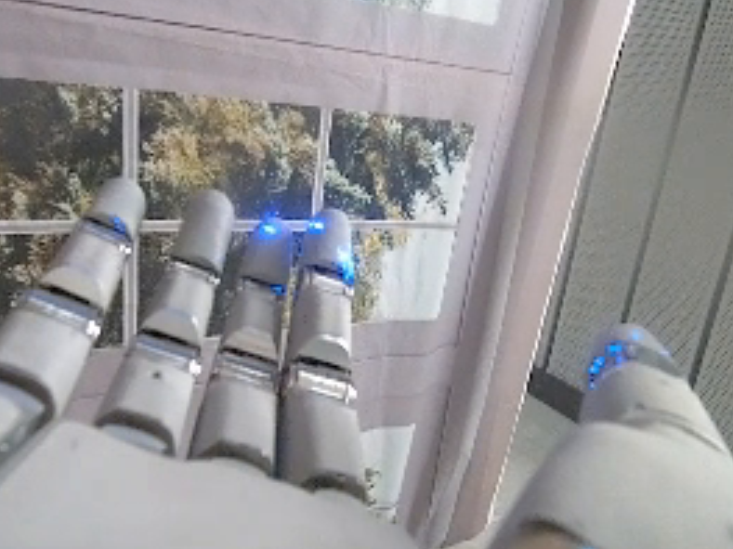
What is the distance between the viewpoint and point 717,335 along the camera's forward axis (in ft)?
4.319

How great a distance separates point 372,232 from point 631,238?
98.0 cm

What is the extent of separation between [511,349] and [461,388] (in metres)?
0.087

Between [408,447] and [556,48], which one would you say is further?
[408,447]

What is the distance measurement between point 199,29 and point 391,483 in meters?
0.588

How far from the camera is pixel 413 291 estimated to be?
2.539ft

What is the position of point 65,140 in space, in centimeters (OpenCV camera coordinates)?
(-25.9, -10.5, 52.8)

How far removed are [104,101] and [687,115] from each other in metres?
1.250

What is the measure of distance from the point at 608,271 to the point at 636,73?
1.379 feet

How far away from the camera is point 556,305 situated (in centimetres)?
166.5

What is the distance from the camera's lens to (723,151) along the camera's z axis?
1317 millimetres

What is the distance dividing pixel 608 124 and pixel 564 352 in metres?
0.533

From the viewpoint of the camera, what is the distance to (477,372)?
2.787 ft

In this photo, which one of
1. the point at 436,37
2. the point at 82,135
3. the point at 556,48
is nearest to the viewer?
the point at 82,135

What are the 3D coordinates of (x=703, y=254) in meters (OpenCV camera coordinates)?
(0.700, -0.033, 1.343)

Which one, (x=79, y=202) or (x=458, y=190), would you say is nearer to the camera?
(x=79, y=202)

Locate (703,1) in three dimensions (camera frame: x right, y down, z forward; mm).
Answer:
(690, -516, 1354)

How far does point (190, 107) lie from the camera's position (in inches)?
22.66

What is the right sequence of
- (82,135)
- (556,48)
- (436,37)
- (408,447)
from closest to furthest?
(82,135)
(436,37)
(556,48)
(408,447)

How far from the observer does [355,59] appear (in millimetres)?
645

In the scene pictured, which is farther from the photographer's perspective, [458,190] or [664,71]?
[664,71]

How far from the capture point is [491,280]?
0.820 m

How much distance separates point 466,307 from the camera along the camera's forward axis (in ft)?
2.715
